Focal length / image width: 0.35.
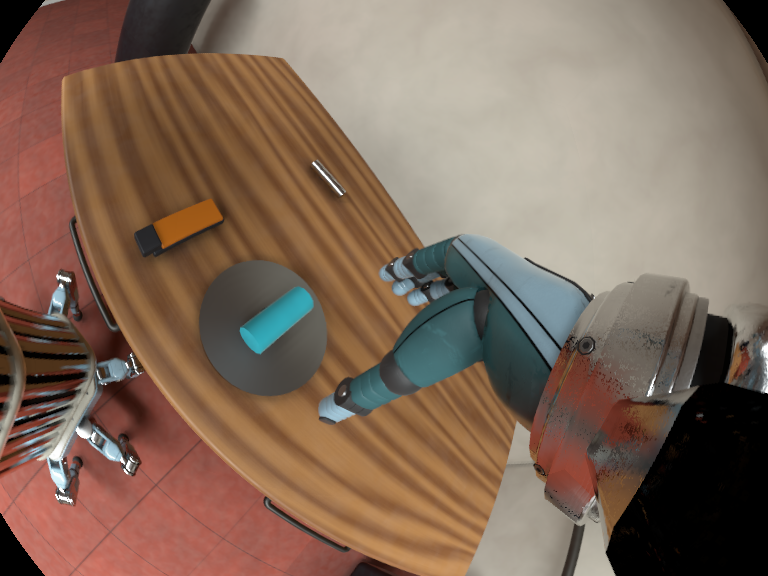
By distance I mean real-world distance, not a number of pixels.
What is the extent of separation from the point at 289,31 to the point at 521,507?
3431 mm

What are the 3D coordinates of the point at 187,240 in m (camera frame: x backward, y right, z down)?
(-0.278, -0.254, -0.061)

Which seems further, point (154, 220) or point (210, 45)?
point (210, 45)

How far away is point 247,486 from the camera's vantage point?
31.19 inches

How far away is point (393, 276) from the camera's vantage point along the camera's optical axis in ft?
0.56

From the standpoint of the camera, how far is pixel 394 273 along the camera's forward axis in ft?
0.55

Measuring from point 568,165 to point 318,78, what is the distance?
3.883ft

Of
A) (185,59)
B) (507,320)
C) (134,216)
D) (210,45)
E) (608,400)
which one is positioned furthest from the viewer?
(210,45)

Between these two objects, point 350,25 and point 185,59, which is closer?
point 185,59

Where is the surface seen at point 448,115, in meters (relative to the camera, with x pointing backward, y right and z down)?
(-0.877, 0.252, -0.674)

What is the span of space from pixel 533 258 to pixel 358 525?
42.74 inches

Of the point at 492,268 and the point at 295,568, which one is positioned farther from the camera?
the point at 295,568

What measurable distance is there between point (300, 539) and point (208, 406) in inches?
46.79

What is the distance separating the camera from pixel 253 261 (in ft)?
1.08

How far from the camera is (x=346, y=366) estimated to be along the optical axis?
1.286ft

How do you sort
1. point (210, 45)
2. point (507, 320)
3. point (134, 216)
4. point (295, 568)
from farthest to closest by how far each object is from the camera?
point (210, 45), point (295, 568), point (134, 216), point (507, 320)

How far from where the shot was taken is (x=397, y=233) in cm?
60.9

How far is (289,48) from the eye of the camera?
960mm

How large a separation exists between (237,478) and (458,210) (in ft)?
4.78

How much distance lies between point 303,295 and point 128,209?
0.27 m

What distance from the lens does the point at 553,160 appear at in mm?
773

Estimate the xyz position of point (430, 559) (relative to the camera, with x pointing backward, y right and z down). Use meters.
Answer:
(-0.332, 0.093, 0.542)

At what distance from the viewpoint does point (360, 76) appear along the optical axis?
92.9cm
